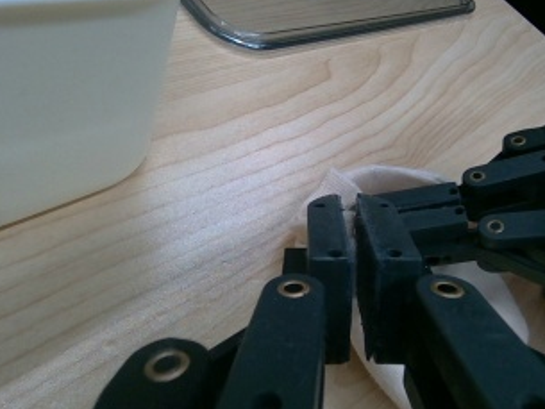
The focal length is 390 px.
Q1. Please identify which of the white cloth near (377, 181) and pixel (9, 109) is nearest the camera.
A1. Pixel (9, 109)

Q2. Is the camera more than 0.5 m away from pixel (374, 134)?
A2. No

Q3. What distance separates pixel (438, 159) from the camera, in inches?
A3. ~8.4 in

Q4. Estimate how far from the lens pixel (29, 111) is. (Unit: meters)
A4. ~0.089 m

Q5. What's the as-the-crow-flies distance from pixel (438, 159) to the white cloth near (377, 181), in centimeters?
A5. ~8.0 cm

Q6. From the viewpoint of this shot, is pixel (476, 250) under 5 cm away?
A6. No

